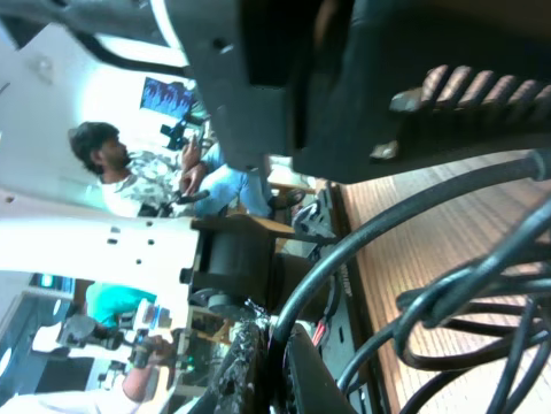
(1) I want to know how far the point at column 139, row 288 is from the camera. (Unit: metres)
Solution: around 0.317 metres
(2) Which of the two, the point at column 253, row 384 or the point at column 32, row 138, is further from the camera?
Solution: the point at column 32, row 138
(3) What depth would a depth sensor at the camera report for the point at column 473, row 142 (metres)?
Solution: around 0.092 metres
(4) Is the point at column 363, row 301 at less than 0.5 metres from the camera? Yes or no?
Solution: yes
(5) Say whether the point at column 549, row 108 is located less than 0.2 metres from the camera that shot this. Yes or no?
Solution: yes
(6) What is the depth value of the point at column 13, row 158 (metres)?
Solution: around 3.756 metres
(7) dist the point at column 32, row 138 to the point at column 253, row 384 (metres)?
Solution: around 4.459 metres
